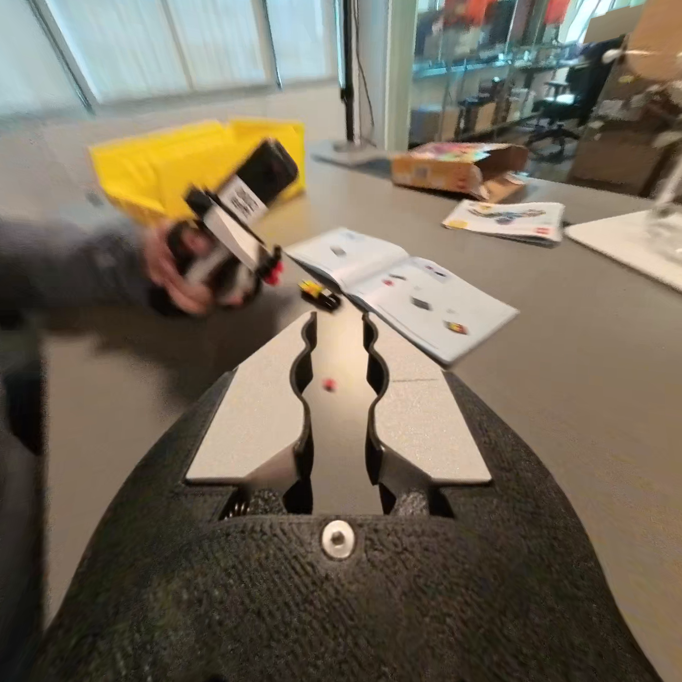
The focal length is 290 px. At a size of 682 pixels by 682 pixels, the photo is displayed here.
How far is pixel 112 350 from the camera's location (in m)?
0.272

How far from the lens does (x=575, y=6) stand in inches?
139.83

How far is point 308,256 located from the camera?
360mm

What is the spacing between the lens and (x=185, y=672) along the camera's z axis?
0.122 ft

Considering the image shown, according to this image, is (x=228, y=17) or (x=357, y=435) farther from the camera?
(x=228, y=17)

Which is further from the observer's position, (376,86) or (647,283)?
(376,86)

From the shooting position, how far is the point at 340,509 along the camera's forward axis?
16.2 centimetres

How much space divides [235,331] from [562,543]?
272 millimetres

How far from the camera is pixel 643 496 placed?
155 millimetres

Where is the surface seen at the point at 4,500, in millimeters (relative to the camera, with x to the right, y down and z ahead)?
(-190, 90, 161)

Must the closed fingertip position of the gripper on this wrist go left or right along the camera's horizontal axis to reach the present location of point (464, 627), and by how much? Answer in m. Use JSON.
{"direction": "right", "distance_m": 0.018}

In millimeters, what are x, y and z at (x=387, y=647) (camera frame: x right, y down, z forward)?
(6, 42, 39)

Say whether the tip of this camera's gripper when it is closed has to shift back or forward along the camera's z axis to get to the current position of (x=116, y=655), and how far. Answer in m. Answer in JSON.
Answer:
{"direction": "back", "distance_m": 0.115}

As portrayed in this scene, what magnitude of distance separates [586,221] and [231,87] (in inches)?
124.03

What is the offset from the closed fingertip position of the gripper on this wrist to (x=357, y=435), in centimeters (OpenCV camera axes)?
(1.2, 7.7, 4.0)

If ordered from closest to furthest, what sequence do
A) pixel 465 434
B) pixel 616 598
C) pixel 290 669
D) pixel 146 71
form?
pixel 290 669
pixel 465 434
pixel 616 598
pixel 146 71

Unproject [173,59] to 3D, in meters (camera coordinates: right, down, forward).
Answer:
(-1.263, -2.130, 2.162)

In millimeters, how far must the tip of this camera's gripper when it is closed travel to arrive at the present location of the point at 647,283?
337

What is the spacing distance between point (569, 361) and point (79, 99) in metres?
3.123

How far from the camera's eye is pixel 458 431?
74mm

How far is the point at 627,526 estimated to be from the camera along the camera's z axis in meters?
0.146

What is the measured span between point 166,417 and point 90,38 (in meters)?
3.038

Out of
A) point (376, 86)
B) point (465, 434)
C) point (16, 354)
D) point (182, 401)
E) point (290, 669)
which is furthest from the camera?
point (376, 86)

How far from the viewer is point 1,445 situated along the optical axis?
6.99 inches

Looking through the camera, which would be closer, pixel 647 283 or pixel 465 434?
pixel 465 434

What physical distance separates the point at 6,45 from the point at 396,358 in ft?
10.204

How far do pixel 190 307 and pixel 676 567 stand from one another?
347 millimetres
